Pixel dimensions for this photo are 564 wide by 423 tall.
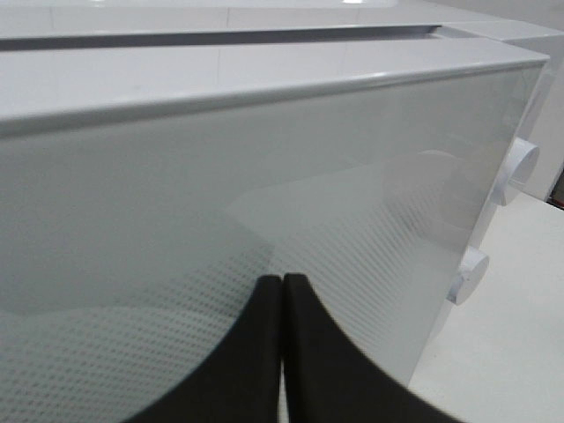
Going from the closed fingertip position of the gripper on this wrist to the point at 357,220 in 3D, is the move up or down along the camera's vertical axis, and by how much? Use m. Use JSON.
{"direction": "up", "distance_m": 0.023}

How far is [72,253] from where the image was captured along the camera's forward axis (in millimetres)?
80

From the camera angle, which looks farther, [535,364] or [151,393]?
[535,364]

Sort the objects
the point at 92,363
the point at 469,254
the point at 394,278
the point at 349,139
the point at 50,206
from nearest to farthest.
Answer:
the point at 50,206, the point at 92,363, the point at 349,139, the point at 394,278, the point at 469,254

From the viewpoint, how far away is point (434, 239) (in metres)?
0.185

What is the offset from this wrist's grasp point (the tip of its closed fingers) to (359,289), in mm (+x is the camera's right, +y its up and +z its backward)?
(29, -4, -39)

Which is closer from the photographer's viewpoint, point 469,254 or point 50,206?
point 50,206

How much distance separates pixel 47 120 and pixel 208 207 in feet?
0.122

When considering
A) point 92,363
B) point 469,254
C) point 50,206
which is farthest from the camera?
point 469,254

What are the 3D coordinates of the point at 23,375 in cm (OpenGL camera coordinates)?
(-5.0, -3.6, -8.5)

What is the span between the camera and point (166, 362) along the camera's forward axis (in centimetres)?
10.9

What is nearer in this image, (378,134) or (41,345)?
(41,345)

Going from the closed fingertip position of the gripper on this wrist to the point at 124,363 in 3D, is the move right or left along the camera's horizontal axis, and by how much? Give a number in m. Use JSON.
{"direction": "left", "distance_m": 0.036}

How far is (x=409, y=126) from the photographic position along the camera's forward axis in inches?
5.13

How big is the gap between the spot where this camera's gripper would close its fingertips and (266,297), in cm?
2.1

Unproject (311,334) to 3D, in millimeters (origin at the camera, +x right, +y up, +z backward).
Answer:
(6, -28, -86)

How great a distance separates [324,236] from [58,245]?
7.3 centimetres

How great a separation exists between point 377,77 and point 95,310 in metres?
0.085

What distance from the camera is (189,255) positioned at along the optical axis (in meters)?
0.098

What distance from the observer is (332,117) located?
0.108 meters

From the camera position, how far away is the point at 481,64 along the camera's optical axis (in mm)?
138

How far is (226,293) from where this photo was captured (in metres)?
0.112

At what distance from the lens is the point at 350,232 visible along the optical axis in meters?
0.137

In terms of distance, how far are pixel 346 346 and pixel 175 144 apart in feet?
0.164

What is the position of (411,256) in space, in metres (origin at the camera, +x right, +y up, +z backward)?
(0.053, -0.026, -0.178)

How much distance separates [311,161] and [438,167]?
6.6cm
